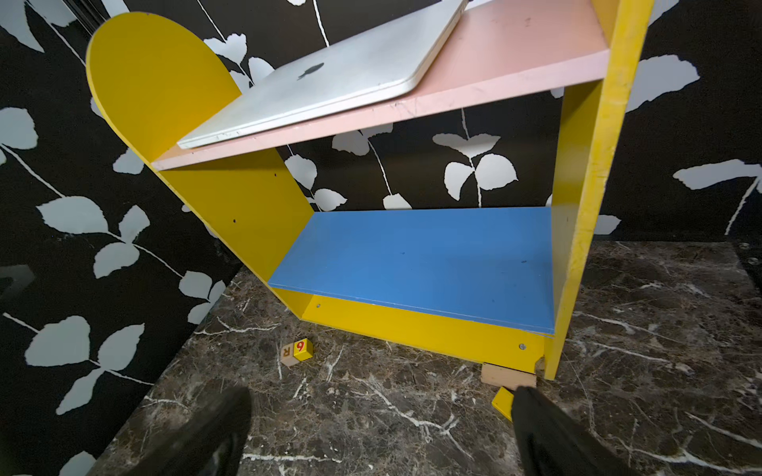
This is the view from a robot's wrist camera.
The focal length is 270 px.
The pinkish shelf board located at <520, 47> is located 0.209 m from the end effector's fingertips.
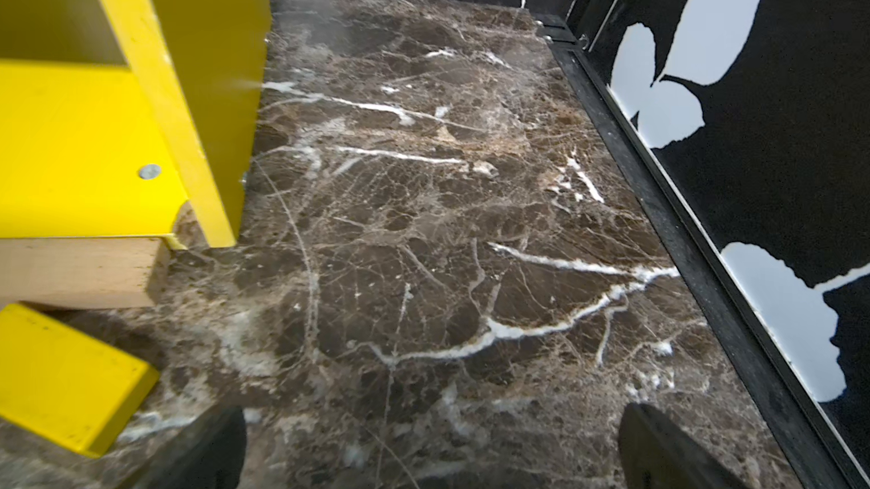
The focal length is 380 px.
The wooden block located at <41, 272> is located 0.167 m from the end effector's fingertips.
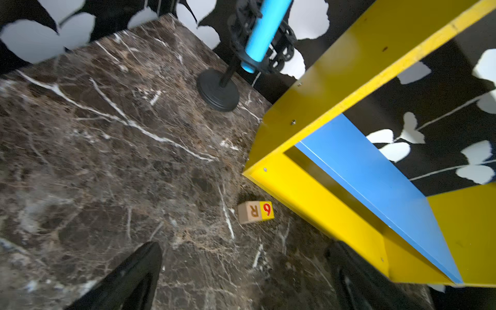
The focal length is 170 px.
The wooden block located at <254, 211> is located 0.205 m from the end effector's fingertips.
